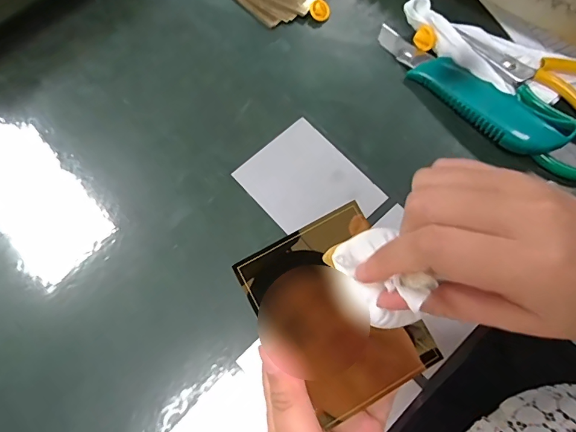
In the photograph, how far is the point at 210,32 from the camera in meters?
0.372

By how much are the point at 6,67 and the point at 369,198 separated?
342mm

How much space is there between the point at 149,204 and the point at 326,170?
14.4 cm

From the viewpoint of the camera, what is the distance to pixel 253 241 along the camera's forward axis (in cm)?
31.5

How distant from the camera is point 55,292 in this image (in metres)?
0.294

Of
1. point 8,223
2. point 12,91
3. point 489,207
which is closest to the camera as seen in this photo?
point 489,207

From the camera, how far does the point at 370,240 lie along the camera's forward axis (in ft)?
0.738

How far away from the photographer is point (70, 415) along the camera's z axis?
0.273 metres

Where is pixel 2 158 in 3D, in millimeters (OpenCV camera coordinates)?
(-227, -45, 316)

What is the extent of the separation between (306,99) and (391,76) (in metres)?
0.079

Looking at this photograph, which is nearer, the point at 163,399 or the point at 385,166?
the point at 163,399

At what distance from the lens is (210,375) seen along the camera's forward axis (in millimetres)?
287

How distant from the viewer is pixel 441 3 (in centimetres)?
39.7

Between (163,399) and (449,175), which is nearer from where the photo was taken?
(449,175)

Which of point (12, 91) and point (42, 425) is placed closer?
point (42, 425)

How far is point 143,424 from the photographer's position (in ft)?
0.900

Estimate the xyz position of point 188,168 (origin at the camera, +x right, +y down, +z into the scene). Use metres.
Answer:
(-0.081, -0.039, 0.329)

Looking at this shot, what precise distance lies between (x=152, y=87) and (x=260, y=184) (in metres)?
0.130

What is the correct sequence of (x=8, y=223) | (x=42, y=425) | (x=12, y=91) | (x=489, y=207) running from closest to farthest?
(x=489, y=207) → (x=42, y=425) → (x=8, y=223) → (x=12, y=91)

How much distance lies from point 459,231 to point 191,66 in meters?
0.278

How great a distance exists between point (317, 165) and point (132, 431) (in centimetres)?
23.2

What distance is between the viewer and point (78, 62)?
355 mm

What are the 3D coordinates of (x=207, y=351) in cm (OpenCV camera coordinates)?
(-5.7, 9.6, 29.3)
